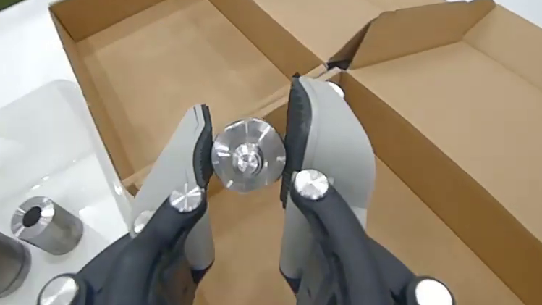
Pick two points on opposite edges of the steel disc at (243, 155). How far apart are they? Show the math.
Physical size ≈ 2.3 cm
Edges: (213, 164), (283, 145)
Apparent size = √((283 - 213)² + (164 - 145)²) = 73 px
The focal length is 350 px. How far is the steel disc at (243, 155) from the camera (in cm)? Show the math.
Distance from the camera = focal length · physical size / apparent size = 350 · 2.3 / 73 = 11.0 cm
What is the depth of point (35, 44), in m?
0.525
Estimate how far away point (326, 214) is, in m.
0.083
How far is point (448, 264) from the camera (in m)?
0.272
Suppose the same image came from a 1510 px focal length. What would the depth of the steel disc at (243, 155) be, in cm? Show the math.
Distance from the camera = focal length · physical size / apparent size = 1510 · 2.3 / 73 = 47.6 cm
